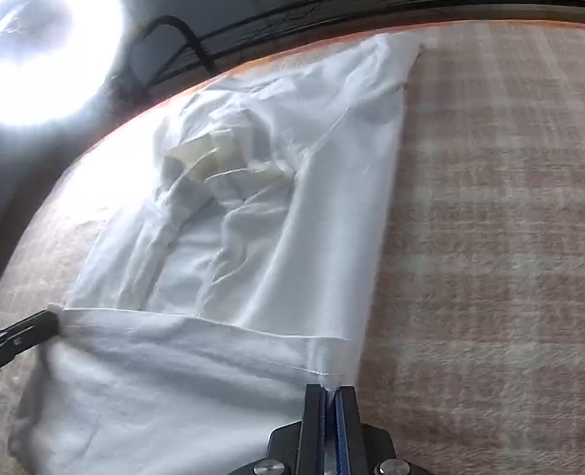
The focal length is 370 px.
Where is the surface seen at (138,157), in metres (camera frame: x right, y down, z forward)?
(-0.171, -0.093, 0.386)

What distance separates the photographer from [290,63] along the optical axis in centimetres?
36.0

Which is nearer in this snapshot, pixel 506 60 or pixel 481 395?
pixel 481 395

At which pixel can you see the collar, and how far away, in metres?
[209,156], 0.250 metres

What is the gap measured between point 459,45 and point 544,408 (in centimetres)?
28.6

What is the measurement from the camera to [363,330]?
5.75 inches

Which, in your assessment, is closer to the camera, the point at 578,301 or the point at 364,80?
the point at 578,301

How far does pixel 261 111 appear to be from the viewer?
0.257 metres

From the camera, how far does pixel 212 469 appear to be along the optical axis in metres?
0.131

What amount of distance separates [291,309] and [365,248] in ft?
0.141

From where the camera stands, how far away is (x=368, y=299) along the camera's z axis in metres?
0.154

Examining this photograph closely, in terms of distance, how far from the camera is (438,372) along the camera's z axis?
0.127 metres

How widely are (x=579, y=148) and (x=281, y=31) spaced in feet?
2.424

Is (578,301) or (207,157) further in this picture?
(207,157)

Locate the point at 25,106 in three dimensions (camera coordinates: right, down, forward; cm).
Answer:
(-40.8, -21.8, 44.3)

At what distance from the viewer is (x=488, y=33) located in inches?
10.50

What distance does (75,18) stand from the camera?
0.399 meters

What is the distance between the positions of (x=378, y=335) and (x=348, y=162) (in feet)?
0.326
